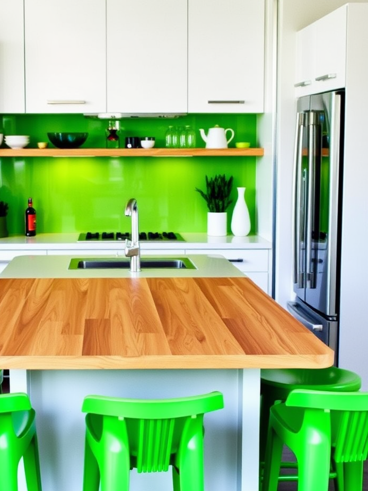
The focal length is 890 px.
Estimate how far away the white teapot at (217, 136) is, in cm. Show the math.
Edges: (200, 134), (234, 134)
Real size ~ 22.9 cm
Size in the image = 234 - 200 = 34 px
Distance = focal length * real size / size in the image = 890 * 22.9 / 34 = 599.4 cm
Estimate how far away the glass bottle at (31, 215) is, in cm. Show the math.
Edges: (30, 198), (30, 237)
Real size ~ 26.3 cm
Size in the image = 237 - 198 = 39 px
Distance = focal length * real size / size in the image = 890 * 26.3 / 39 = 600.2 cm
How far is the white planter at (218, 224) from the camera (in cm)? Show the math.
Edges: (217, 212), (217, 237)
Real size ~ 16.9 cm
Size in the image = 237 - 212 = 25 px
Distance = focal length * real size / size in the image = 890 * 16.9 / 25 = 601.6 cm
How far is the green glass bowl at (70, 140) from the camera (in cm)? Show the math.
Edges: (47, 137), (87, 137)
Real size ~ 26.7 cm
Size in the image = 87 - 47 = 40 px
Distance = focal length * real size / size in the image = 890 * 26.7 / 40 = 594.1 cm
